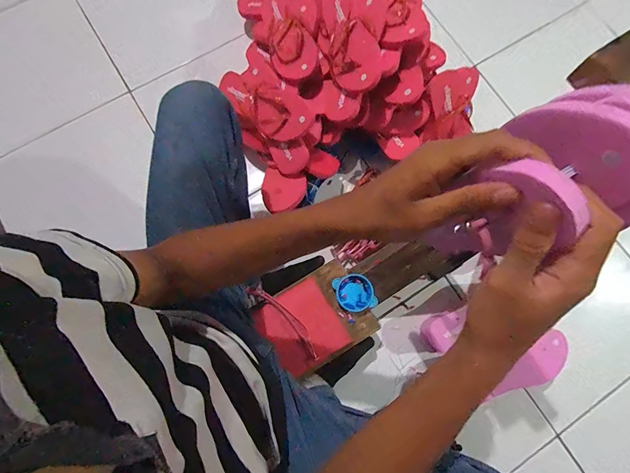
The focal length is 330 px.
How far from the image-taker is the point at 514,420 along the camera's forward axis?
2.305 feet

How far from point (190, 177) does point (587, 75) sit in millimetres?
479

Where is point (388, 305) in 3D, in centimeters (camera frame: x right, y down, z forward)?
(16.5, 15.5, 74.2)

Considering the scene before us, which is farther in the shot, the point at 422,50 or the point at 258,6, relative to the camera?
the point at 258,6

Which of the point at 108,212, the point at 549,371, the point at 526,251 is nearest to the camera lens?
the point at 526,251

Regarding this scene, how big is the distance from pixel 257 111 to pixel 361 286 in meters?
0.410

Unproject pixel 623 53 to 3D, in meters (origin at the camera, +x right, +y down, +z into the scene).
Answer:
(0.219, -0.130, 0.235)

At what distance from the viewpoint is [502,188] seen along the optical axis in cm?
21.8

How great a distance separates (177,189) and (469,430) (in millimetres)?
780

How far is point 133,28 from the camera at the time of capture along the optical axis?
2.730ft

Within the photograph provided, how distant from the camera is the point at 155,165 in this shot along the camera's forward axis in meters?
0.476

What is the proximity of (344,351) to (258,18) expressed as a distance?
791mm

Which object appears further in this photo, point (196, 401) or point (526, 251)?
point (196, 401)

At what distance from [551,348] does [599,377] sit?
0.912ft

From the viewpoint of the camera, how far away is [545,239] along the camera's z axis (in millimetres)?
206

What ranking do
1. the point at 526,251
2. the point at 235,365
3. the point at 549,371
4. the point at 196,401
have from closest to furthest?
1. the point at 526,251
2. the point at 196,401
3. the point at 235,365
4. the point at 549,371

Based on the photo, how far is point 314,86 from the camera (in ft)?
2.261

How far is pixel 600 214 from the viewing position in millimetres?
203

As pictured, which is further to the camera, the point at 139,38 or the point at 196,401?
the point at 139,38

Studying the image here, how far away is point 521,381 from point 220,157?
0.711 meters

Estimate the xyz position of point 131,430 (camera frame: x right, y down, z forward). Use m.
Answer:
(-0.112, 0.118, 0.202)

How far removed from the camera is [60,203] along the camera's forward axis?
433 mm

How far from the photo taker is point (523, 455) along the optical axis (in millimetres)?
677
